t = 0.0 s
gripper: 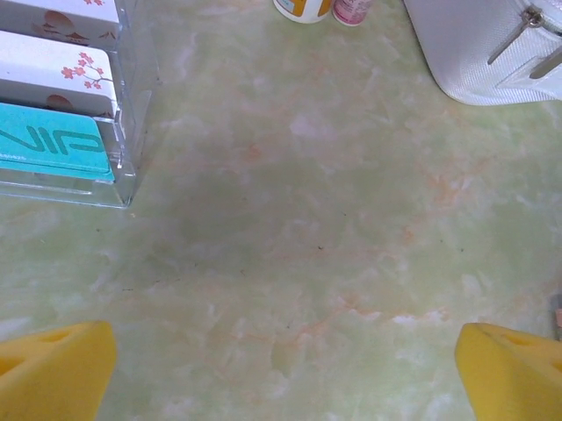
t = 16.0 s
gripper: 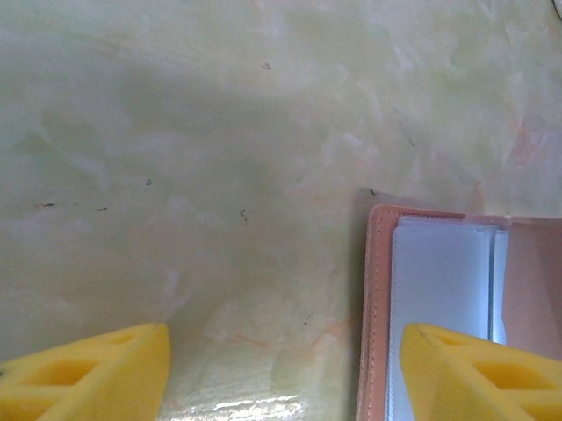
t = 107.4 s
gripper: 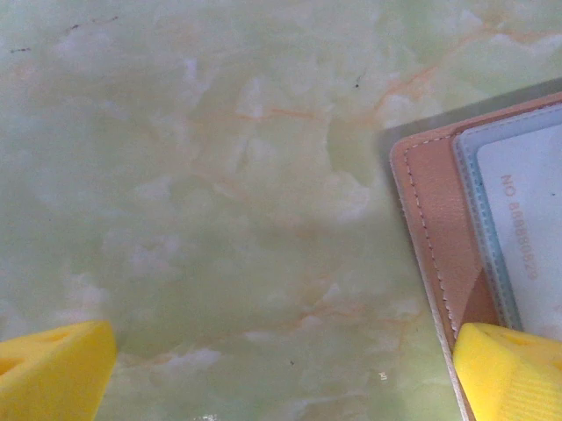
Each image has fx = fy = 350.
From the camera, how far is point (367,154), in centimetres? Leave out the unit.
9.8
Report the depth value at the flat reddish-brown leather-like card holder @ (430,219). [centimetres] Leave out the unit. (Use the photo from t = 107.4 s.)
9.2
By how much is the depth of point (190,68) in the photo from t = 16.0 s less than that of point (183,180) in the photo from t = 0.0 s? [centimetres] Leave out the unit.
12.5
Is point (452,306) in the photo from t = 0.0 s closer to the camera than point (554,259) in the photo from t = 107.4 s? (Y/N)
N
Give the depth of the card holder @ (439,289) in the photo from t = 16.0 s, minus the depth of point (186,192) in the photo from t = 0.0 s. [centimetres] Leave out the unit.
-8.4
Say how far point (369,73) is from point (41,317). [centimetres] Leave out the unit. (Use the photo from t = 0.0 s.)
27.9
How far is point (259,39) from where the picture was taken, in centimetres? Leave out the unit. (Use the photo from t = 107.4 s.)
9.9
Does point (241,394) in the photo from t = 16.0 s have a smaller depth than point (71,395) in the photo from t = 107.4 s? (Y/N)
N
